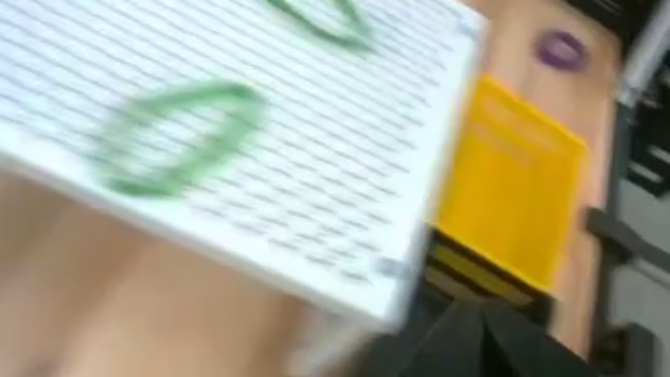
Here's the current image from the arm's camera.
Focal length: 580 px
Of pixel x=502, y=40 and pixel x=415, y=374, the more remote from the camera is pixel x=502, y=40.
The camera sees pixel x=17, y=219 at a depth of 14.2 inches.
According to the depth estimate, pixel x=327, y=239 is 10.1 inches from the camera.
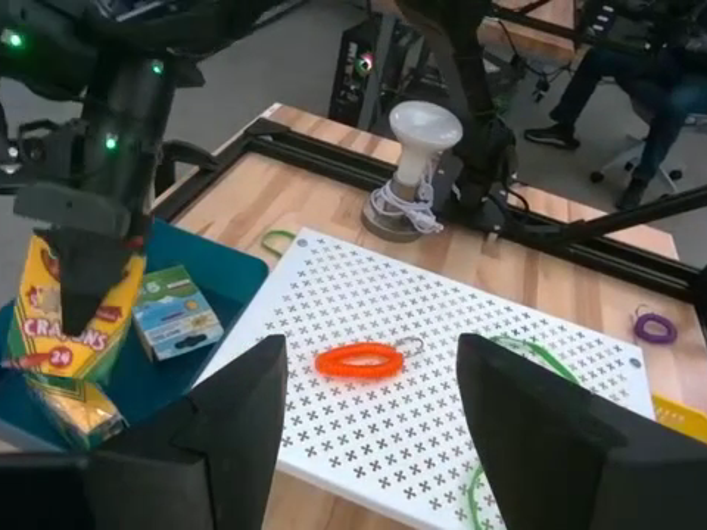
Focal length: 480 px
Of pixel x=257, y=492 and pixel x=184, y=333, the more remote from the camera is pixel x=184, y=333.
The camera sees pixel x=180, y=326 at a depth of 18.6 inches.
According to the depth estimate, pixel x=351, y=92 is 100.4 inches from the camera.
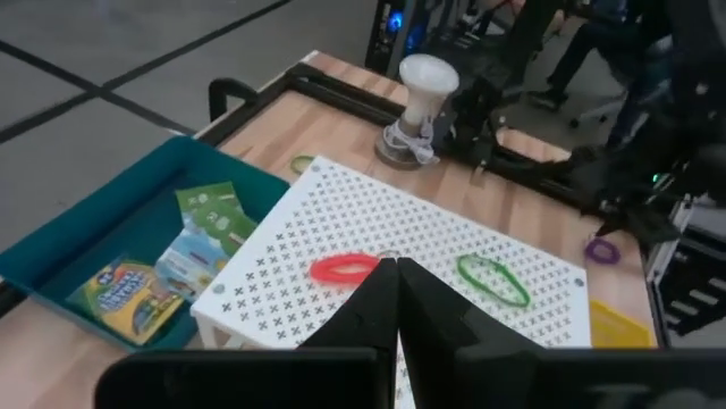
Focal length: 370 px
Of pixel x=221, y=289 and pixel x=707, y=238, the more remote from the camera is pixel x=707, y=238.
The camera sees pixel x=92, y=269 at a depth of 16.4 inches.
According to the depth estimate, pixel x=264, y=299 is 11.7 inches from the camera.
